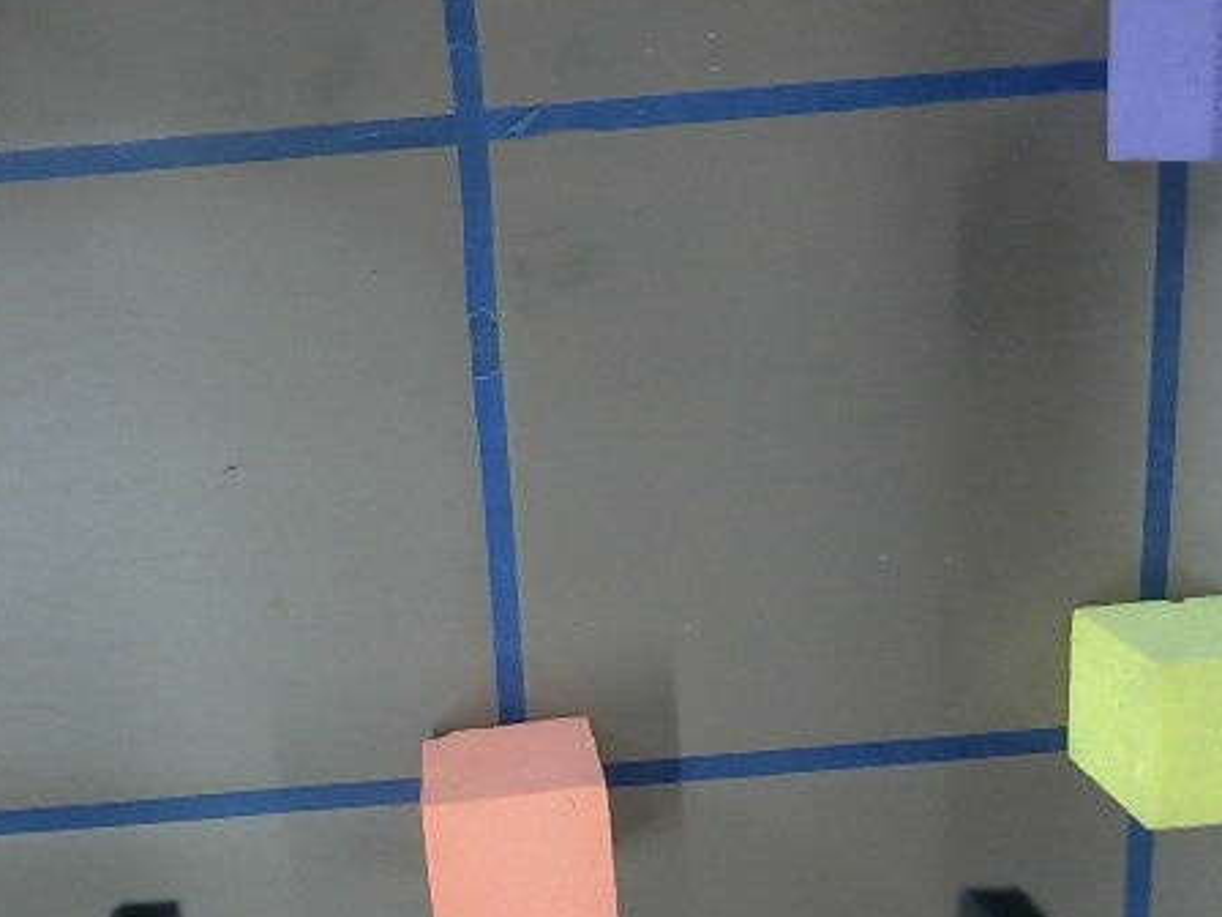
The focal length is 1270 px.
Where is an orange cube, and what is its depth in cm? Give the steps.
Position in the image: (514, 795)
Edge pixels: (425, 851), (610, 830)
Span in the image = sqrt((610 - 425)**2 + (851 - 830)**2) = 186 px
Physical span ~ 6.1 cm
Depth = focal length * physical span / span in the image = 1270 * 6.1 / 186 = 41.7 cm
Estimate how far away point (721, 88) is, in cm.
42.1
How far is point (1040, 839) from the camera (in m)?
0.48
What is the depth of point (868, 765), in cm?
47.6
